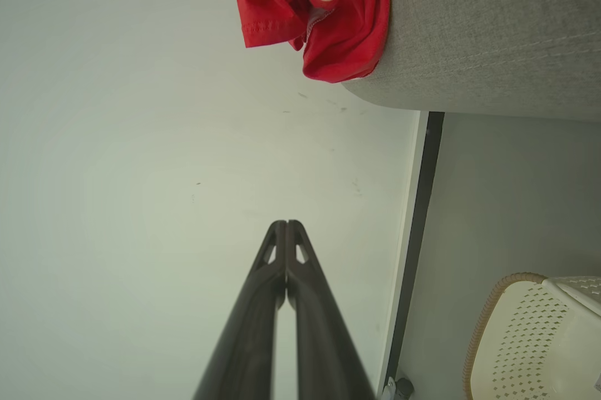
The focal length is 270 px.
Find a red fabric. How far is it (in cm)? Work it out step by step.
Pixel: (345, 40)
Edges: (245, 41), (384, 41)
Apparent size = 384 - 245 = 139 px
True size: about 12.2 cm
Depth = focal length * true size / apparent size = 270 * 12.2 / 139 = 23.7 cm
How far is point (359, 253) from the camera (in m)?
0.761
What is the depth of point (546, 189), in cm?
42.2
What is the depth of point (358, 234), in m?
0.735
